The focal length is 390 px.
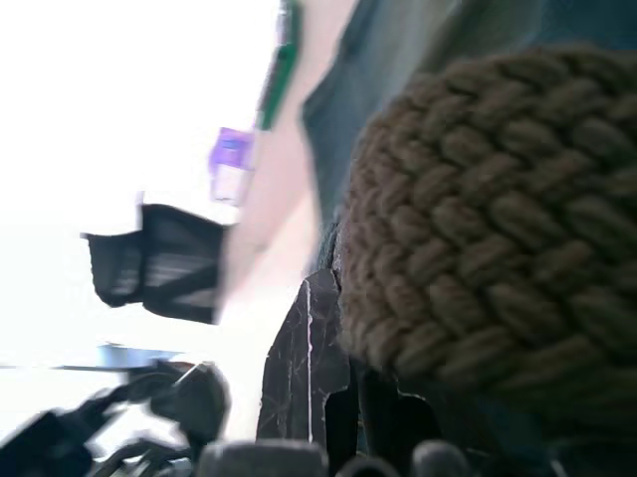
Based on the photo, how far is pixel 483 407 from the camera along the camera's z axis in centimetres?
6.1

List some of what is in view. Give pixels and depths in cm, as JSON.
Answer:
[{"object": "woven strap", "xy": [498, 220], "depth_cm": 5.1}]

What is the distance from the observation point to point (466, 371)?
5.0 cm

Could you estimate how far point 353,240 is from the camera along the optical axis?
6.6 cm

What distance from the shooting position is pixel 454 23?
0.460 feet

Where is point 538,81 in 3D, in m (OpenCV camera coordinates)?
(0.029, -0.021, 0.052)

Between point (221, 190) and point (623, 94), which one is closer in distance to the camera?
point (623, 94)

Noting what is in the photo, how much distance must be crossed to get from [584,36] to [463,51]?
0.129 feet

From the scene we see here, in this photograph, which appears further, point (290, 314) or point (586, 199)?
point (290, 314)

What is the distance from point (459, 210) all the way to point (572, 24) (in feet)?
0.307

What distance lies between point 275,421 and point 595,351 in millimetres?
47

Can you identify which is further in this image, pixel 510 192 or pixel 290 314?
pixel 290 314

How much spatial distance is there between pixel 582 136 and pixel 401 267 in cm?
2.9

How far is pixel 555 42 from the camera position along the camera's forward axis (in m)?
0.106

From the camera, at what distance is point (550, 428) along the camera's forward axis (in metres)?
0.052

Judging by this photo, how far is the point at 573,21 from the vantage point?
4.27 inches

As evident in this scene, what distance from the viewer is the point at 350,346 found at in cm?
6.2

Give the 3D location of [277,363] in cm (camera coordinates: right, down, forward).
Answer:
(-0.8, 2.3, 7.2)
